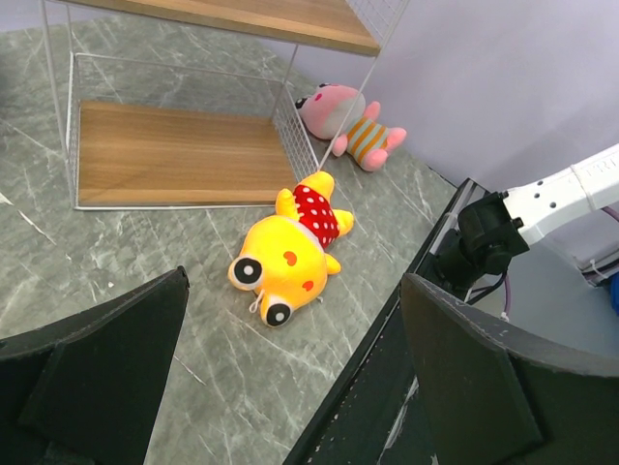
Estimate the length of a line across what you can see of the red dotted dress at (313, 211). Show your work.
Physical size: about 8.4 cm
Edge pixels: (294, 190), (336, 237)
Size in pixels = sqrt((336 - 294)^2 + (237 - 190)^2) = 63 px
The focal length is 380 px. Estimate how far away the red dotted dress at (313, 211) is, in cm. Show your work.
Depth = focal length * physical size / size in pixels = 380 * 8.4 / 63 = 50.7 cm
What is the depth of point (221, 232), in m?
0.49
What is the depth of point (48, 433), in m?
0.07
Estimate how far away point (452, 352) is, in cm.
9.4
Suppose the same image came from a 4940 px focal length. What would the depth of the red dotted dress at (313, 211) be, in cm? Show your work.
Depth = focal length * physical size / size in pixels = 4940 * 8.4 / 63 = 658.7 cm
